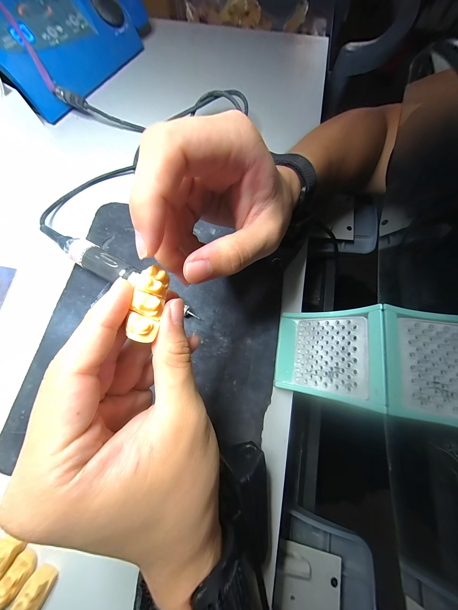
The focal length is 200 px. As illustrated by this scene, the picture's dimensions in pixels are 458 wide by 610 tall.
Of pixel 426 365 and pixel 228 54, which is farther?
pixel 228 54

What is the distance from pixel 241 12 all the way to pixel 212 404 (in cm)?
97.0

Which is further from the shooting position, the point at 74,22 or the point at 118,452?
the point at 74,22

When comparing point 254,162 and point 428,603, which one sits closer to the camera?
point 254,162

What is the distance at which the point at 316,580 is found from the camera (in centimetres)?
20.8

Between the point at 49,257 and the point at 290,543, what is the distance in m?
0.421

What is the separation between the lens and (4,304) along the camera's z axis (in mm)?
223

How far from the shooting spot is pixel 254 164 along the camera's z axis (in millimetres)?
100

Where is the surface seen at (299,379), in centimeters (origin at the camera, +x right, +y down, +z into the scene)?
(6.7, 7.1, 18.9)

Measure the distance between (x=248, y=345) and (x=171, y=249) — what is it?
0.133m

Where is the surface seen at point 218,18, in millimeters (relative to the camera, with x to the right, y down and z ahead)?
(-31, -836, 579)

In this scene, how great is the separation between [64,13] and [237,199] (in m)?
0.450

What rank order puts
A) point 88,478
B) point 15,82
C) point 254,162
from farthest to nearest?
point 15,82
point 254,162
point 88,478

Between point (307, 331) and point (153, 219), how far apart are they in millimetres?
171

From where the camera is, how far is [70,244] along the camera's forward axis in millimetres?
209

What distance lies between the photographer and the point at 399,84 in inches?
20.40

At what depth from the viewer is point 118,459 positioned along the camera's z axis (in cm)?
7.9

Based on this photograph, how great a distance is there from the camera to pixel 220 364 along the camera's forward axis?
202 mm

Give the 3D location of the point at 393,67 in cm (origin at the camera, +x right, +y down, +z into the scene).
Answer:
(37.2, -53.8, 45.0)

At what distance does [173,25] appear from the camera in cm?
40.5

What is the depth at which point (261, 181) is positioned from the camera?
0.355 feet

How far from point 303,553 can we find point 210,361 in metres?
0.231

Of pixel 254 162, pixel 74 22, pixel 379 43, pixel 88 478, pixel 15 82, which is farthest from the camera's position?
pixel 379 43
